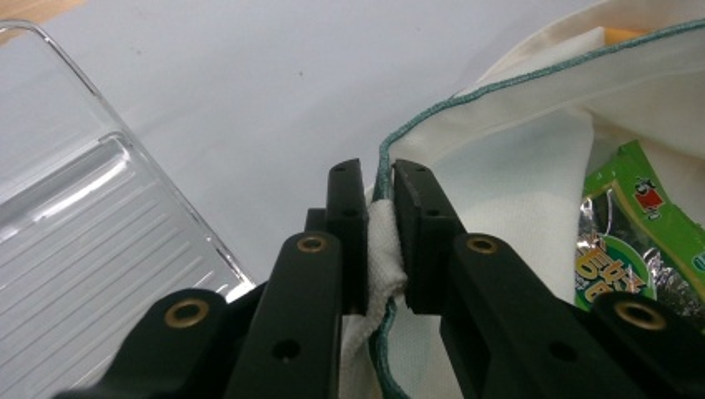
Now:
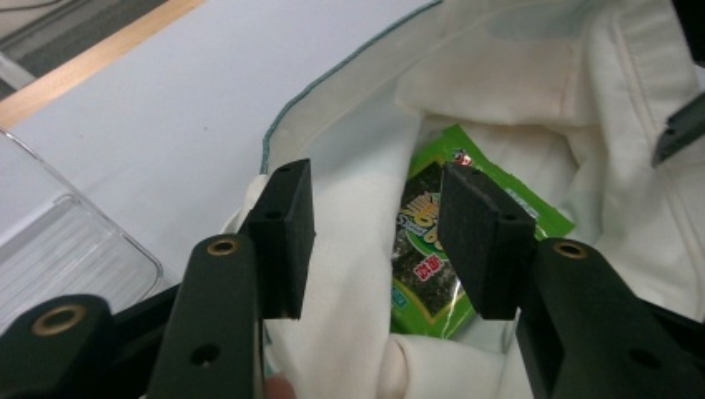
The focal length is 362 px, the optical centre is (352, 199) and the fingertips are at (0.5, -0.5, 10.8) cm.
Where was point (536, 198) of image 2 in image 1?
out of view
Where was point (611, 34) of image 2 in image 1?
out of view
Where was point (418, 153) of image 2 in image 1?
[587, 174]
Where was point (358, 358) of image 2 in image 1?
out of view
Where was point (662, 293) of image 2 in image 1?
out of view
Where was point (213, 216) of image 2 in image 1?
[301, 197]
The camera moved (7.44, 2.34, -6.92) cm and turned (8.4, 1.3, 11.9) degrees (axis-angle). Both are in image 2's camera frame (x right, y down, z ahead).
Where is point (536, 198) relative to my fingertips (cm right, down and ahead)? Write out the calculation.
In image 1: out of view, so can't triangulate
Depth by eye ≈ 25.9 cm
Right of the camera = (x - centre x) * depth / focal length = (536 - 352) * 25.9 / 362 = 13.2 cm
Down from the camera = (y - centre y) * depth / focal length = (198 - 199) * 25.9 / 362 = -0.1 cm
From the fingertips = (right, down, depth) - fingertips = (13.2, -0.1, 25.9) - (0.5, -0.5, 10.8) = (12.7, 0.4, 15.1) cm
If I closed now, would that point be between the fingertips? no
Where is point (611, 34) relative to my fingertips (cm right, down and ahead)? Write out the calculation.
In image 1: out of view, so can't triangulate
Depth by eye ≈ 23.5 cm
Right of the camera ≈ 17.0 cm
Down from the camera ≈ -10.9 cm
From the fingertips = (right, down, depth) - fingertips = (17.0, -10.9, 23.5) - (0.5, -0.5, 10.8) = (16.5, -10.4, 12.7) cm
If I closed now, would that point be between the fingertips? no
